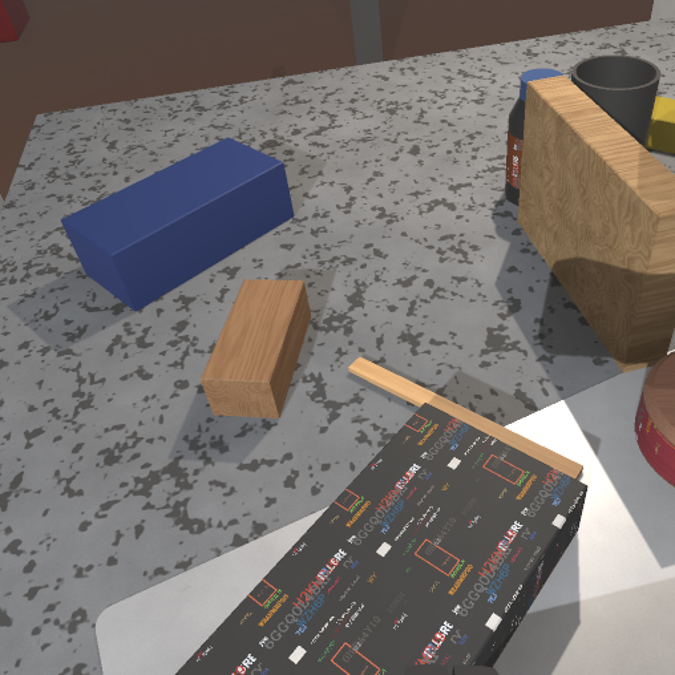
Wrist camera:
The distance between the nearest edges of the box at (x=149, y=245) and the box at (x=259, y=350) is 67 mm.
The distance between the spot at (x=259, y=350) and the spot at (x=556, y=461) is 173 mm.
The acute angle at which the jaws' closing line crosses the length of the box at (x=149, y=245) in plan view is 48°.
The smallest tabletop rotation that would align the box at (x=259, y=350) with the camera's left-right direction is 80°.
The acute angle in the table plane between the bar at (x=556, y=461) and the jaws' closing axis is 36°.
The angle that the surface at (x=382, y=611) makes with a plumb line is 90°.
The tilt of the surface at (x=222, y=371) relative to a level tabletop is 1°.
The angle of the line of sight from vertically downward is 47°.
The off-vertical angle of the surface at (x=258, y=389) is 0°.
